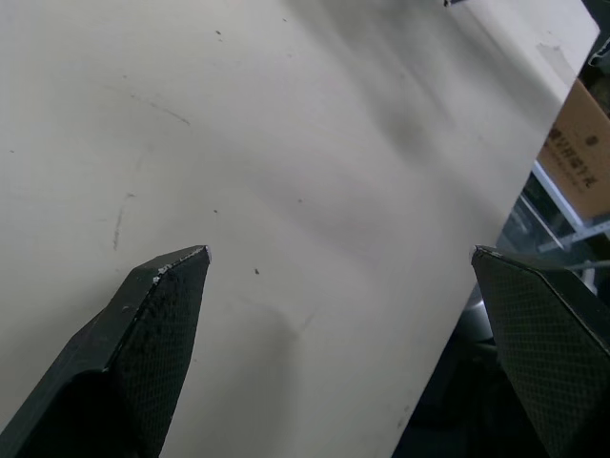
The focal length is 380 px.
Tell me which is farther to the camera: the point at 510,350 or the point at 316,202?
the point at 316,202

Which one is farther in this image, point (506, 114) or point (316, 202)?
point (506, 114)

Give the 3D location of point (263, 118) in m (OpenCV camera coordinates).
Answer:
(-0.017, -0.043, 0.145)

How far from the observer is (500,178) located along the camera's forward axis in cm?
22.2

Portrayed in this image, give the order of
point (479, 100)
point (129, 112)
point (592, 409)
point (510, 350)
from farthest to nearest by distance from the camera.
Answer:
1. point (479, 100)
2. point (129, 112)
3. point (510, 350)
4. point (592, 409)

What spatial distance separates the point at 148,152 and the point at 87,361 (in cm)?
7.6

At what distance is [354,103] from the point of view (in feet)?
0.588

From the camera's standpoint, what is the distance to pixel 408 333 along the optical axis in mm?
142

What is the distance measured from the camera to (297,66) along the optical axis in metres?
0.168

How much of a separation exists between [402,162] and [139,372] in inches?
5.91

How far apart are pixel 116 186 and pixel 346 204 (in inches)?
3.25

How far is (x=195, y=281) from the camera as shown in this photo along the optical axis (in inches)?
3.42

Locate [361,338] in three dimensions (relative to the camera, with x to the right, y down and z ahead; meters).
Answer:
(0.019, 0.038, 0.131)

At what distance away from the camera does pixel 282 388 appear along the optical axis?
0.354ft

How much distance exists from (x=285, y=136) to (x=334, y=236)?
0.142 feet

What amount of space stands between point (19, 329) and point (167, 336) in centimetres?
4.0

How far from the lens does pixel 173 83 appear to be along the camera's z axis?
0.130 meters

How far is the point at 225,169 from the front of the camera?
0.127 m

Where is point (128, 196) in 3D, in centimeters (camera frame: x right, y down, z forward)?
(-5.2, -1.0, 10.8)

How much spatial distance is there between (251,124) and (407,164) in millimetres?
81

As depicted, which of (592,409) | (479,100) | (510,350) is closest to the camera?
(592,409)

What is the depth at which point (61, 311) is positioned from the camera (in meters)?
0.090

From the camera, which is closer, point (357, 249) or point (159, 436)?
point (159, 436)
